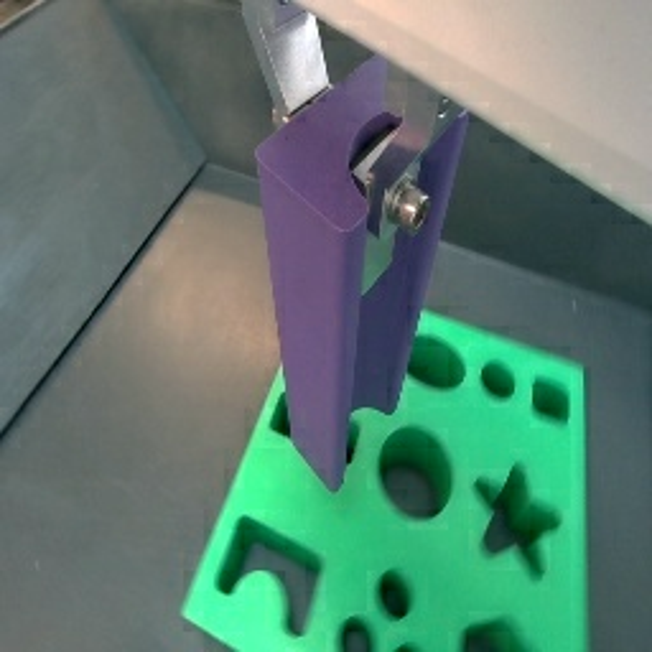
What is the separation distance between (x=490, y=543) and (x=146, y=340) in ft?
1.122

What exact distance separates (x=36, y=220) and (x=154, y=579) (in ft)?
0.955

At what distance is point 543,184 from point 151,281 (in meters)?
0.414

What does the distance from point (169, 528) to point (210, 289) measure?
0.192m

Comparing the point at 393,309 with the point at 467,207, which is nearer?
the point at 393,309

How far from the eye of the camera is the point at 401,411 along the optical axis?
303mm

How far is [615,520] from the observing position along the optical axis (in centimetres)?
30.7

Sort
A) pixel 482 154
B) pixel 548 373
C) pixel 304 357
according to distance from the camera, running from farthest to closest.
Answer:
pixel 482 154 → pixel 548 373 → pixel 304 357

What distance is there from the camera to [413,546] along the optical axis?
25.8 cm

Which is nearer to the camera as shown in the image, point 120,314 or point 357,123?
point 357,123

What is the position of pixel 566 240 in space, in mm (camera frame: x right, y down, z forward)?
(250, -65, 398)

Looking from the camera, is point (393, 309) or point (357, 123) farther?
point (393, 309)

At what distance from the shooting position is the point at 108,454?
0.347 metres

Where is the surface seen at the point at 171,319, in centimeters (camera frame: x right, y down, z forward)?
(-15.3, -0.5, 41.4)

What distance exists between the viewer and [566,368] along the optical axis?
0.316 m

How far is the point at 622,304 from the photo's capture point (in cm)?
40.2

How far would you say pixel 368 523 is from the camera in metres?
0.265

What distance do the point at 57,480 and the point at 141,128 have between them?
12.49 inches

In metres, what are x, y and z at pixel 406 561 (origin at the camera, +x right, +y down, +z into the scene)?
(0.056, 0.114, 0.254)

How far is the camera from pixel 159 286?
17.18 inches

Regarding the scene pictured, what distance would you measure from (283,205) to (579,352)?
0.373 m

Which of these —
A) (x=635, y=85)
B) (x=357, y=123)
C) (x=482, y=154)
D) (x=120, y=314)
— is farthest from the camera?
(x=120, y=314)

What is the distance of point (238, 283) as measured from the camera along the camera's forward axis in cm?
43.5
